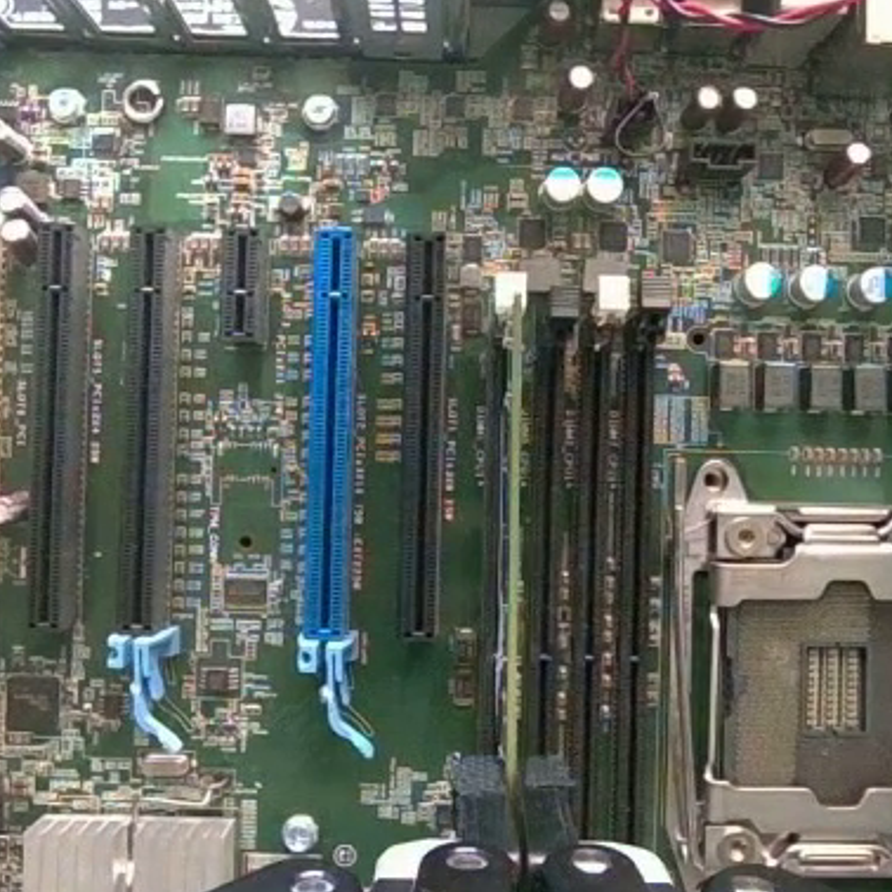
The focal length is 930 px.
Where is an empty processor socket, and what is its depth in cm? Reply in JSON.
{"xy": [843, 678], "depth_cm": 21.1}
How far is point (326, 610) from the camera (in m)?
0.205
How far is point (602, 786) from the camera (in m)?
0.210
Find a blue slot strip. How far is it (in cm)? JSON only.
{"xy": [331, 430], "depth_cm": 20.8}
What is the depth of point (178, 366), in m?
0.213
